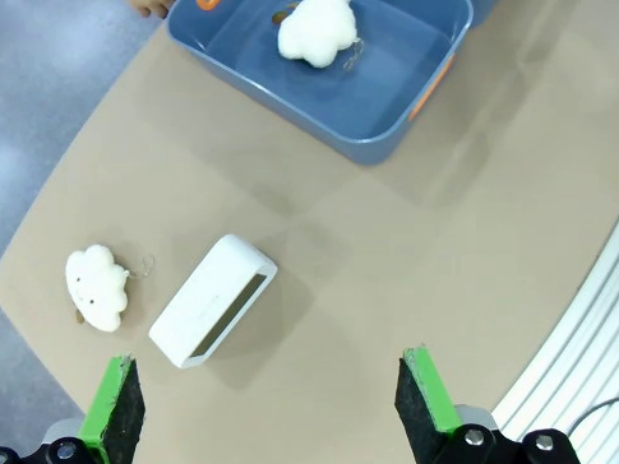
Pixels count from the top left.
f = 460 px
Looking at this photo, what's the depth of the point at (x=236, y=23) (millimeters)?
Estimated at 522mm.

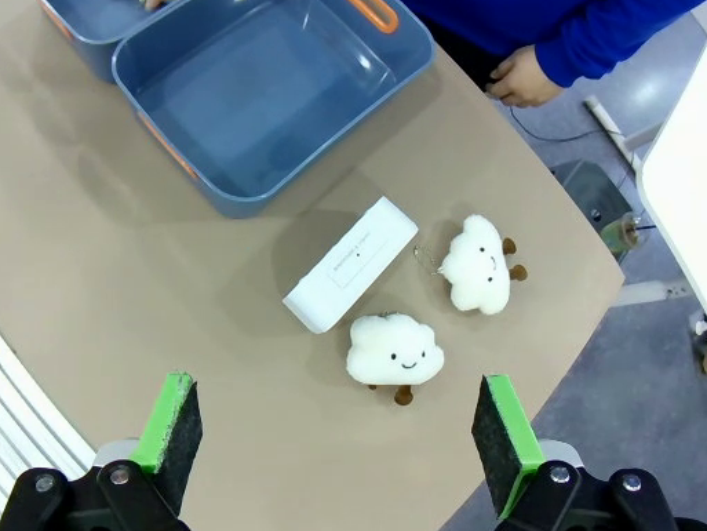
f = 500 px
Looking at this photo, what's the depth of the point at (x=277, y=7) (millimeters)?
Estimated at 522mm.

